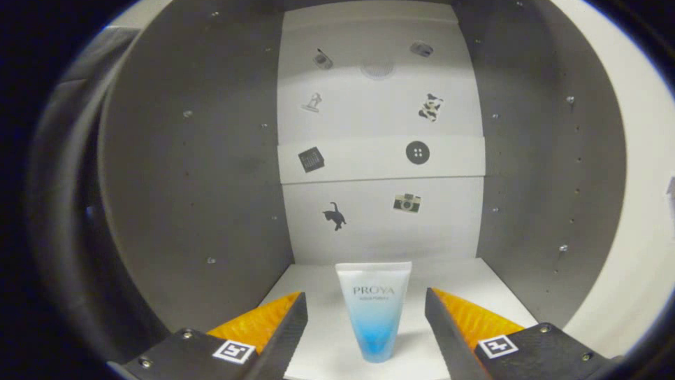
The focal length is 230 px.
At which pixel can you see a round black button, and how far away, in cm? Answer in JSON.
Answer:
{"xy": [417, 152], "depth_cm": 33.6}

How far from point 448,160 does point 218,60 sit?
36.1 cm

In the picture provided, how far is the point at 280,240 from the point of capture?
35.6cm

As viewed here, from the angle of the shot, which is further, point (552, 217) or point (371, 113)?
point (371, 113)

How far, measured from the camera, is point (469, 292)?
0.235m

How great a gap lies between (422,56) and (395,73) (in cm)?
6.7

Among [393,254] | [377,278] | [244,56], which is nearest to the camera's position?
[377,278]

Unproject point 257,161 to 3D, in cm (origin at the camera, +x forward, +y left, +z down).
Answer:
(30.6, 11.3, -4.7)

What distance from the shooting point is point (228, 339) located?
76 mm

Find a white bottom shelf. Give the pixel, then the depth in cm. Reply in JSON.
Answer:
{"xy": [474, 287], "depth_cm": 24.4}

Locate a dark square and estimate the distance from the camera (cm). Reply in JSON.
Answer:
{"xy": [311, 159], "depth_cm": 36.5}

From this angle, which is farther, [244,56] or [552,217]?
[244,56]

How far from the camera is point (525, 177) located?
0.662 feet

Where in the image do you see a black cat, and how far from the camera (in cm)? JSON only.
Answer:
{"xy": [334, 216], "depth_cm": 37.1}

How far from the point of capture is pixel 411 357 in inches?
5.96

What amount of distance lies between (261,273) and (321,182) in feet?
0.604

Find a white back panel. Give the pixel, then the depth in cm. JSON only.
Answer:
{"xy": [379, 126], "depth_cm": 34.3}

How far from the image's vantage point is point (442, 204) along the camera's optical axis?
0.339 meters

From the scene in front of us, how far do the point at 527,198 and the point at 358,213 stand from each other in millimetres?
251

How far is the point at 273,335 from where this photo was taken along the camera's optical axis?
84mm

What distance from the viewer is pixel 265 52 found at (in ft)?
0.978

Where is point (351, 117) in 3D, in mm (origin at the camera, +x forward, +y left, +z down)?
(349, -20, -132)
